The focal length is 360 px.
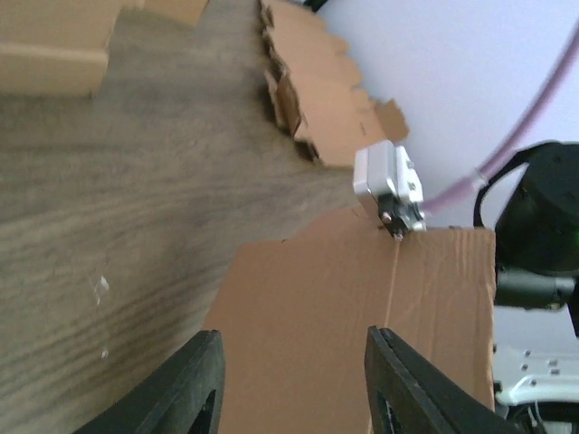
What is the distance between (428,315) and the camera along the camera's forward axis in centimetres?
18.3

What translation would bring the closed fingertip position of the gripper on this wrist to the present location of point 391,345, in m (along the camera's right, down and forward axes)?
(0.021, -0.007, -0.017)

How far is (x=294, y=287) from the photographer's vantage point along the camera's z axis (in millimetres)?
238

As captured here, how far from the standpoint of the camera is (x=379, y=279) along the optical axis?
0.210 meters

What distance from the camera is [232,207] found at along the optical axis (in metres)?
0.464

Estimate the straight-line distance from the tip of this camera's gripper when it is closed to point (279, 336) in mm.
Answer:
128

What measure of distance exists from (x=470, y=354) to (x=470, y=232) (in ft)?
0.233

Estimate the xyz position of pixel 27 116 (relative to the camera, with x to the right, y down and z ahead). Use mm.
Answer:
(-257, -101, 340)

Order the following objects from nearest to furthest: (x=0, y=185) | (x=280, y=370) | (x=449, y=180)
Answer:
(x=280, y=370) < (x=0, y=185) < (x=449, y=180)

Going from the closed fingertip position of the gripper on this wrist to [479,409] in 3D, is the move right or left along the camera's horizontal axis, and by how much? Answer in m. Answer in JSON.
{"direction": "right", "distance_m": 0.028}

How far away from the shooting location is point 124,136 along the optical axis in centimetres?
39.9

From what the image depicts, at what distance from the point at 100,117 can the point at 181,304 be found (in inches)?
8.78

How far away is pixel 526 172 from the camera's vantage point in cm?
19.2

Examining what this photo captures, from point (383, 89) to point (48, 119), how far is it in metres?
0.657

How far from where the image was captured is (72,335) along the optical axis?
0.303 m

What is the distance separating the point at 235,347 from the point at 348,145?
53.4cm

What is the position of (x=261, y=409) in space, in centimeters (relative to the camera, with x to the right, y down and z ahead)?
(-1.7, 10.3, 19.1)

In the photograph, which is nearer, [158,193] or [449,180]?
[158,193]

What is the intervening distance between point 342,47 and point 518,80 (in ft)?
1.185

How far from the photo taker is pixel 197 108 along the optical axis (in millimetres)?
484

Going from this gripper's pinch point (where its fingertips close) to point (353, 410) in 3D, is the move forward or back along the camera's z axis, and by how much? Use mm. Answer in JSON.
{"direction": "forward", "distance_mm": 72}

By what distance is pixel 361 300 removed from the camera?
0.678ft

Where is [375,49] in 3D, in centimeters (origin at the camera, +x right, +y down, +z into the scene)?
(18.4, -38.1, 78.4)

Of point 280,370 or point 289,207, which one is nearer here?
point 280,370

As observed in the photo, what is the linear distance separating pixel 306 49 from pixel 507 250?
1.986 feet

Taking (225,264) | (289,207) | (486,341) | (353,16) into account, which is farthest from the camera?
(353,16)
